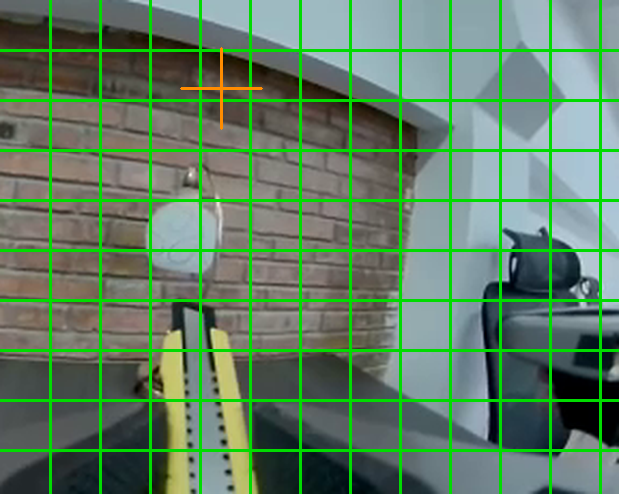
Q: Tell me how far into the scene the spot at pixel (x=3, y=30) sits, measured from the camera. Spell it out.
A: Fourteen inches.
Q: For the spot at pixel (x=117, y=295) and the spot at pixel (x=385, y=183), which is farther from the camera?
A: The spot at pixel (x=385, y=183).
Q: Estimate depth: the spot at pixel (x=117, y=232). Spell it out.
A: Twenty-one inches.
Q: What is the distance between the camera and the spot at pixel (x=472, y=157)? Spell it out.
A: Thirty-four inches.
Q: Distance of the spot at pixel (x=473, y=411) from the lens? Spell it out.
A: Thirty-nine inches.
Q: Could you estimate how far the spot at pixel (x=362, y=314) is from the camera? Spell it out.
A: Thirty-seven inches.
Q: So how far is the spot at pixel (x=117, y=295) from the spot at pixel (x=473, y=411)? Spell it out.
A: Forty-four inches.
